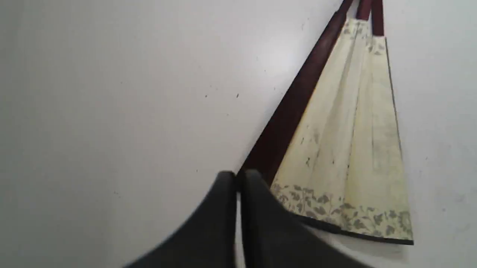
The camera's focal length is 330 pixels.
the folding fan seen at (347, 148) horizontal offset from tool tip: right: 10 cm
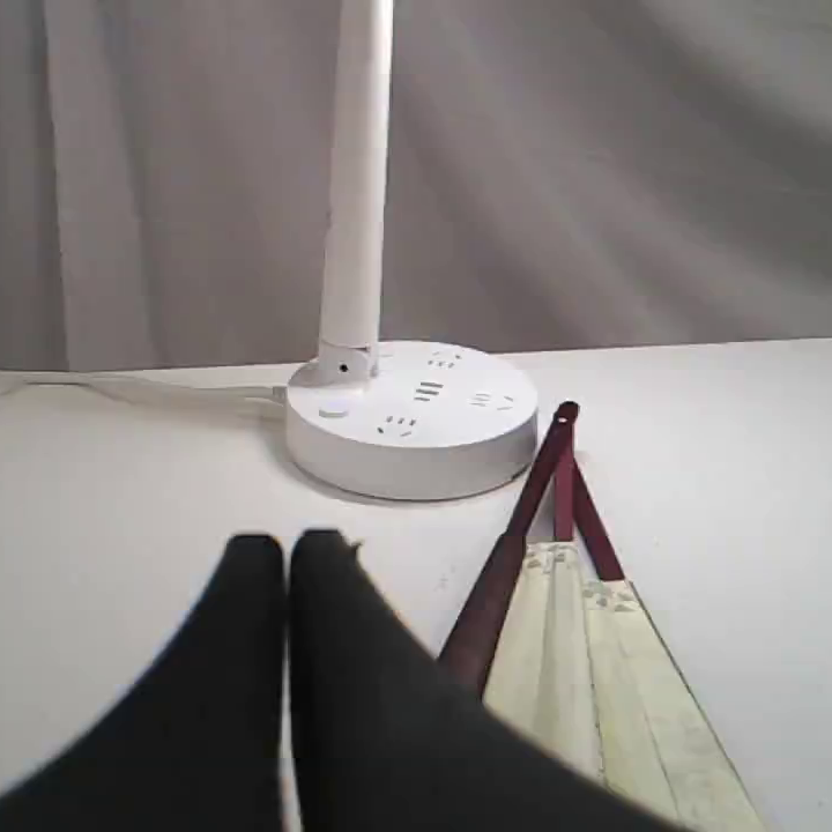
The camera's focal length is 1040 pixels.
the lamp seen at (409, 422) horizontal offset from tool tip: right: 8 cm
